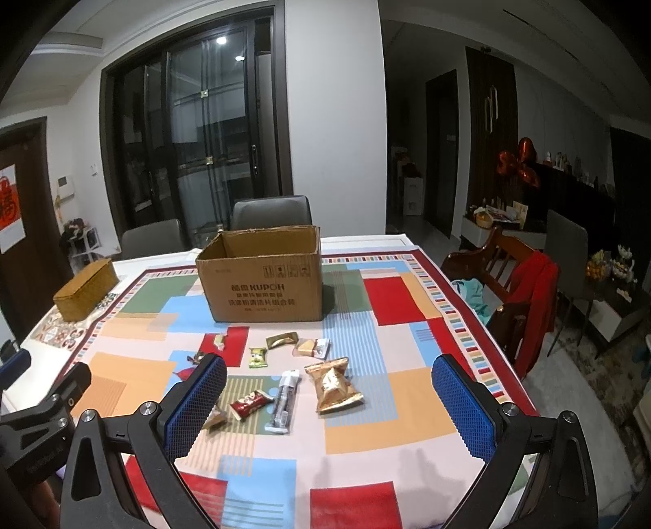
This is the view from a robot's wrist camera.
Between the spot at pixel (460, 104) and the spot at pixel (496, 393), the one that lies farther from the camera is the spot at pixel (460, 104).
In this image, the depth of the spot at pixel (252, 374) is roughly 0.38 metres.
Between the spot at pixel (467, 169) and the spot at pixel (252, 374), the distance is 2.69 metres.
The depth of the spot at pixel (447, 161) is 2.61 metres.
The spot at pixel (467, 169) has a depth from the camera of 2.14 metres.
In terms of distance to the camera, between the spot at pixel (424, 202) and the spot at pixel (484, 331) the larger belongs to the spot at pixel (424, 202).
